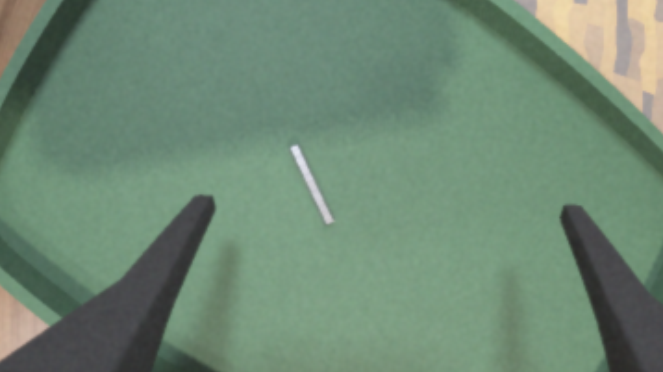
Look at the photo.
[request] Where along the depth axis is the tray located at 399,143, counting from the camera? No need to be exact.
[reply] 17 centimeters
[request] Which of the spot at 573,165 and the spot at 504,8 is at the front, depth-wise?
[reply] the spot at 504,8
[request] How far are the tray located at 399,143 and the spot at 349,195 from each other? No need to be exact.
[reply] 3 centimeters
